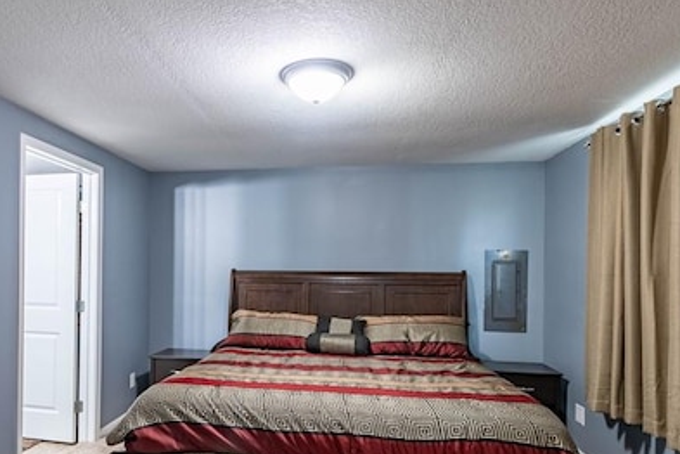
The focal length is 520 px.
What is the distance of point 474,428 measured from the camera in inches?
85.2

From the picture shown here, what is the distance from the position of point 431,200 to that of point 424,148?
672 mm

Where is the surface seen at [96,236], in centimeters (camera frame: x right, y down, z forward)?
(-181, 7, 364)

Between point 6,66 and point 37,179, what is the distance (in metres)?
1.58

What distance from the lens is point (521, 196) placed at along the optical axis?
463cm

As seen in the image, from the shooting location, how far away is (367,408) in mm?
2243

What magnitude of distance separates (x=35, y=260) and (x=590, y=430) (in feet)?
13.4

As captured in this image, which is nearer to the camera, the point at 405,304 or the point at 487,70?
the point at 487,70

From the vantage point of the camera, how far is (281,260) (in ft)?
15.2

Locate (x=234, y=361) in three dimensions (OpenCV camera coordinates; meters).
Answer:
(-0.67, 0.85, 3.16)

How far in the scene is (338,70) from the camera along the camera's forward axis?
245 cm

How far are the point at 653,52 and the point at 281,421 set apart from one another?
87.3 inches

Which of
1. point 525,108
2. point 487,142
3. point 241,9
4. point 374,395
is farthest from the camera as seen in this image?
point 487,142

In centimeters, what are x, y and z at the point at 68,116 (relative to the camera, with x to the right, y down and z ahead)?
(-166, -67, 304)

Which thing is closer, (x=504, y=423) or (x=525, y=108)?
(x=504, y=423)

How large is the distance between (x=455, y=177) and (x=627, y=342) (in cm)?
207

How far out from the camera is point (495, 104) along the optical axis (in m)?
3.16

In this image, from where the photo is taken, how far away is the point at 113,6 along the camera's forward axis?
1.86 meters

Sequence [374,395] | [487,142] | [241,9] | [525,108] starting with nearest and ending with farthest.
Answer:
[241,9], [374,395], [525,108], [487,142]

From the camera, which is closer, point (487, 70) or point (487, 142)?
point (487, 70)

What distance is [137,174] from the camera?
14.6 feet

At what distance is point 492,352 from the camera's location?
178 inches

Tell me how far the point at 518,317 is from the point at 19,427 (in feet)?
12.4
